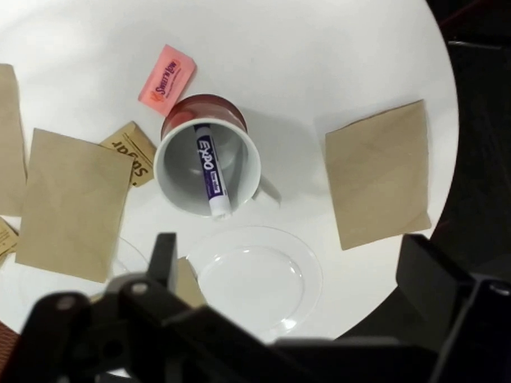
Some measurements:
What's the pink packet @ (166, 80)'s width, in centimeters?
3.5 centimetres

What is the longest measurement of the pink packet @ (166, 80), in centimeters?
6.1 centimetres

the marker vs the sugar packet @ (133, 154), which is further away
the sugar packet

